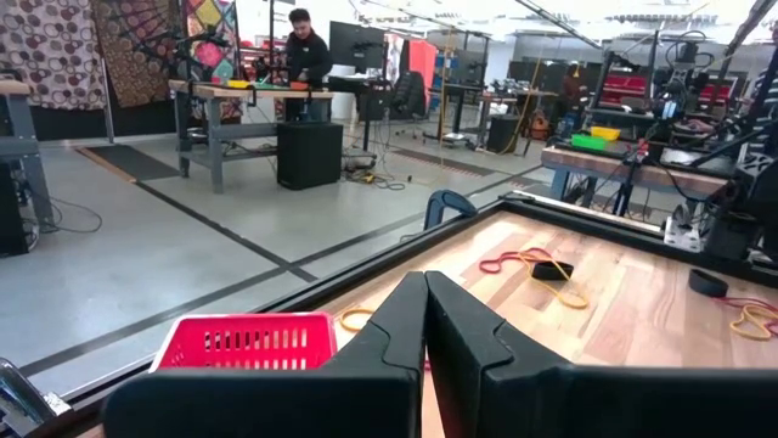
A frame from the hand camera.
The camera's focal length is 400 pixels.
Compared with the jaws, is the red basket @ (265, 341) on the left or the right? Left
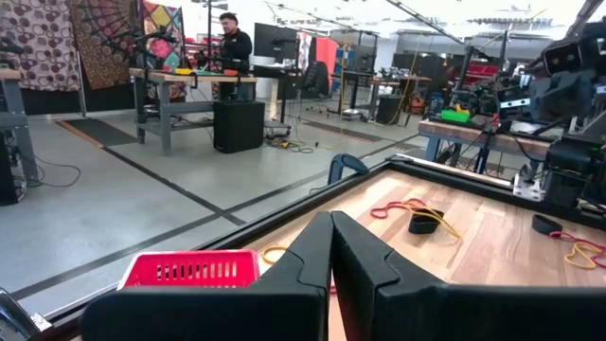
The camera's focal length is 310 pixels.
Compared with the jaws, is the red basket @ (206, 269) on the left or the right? Left
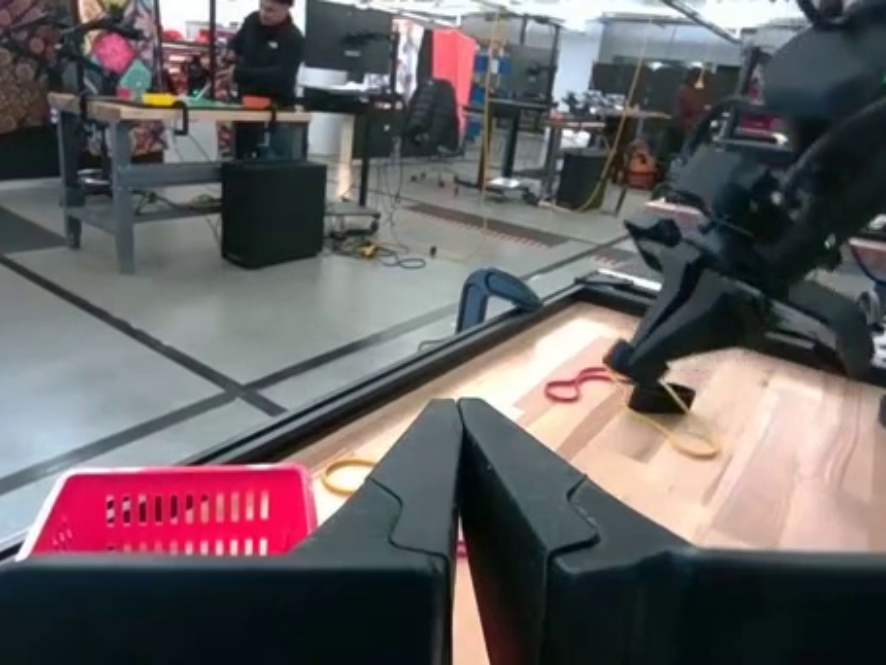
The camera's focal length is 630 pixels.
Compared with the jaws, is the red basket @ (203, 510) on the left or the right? Left
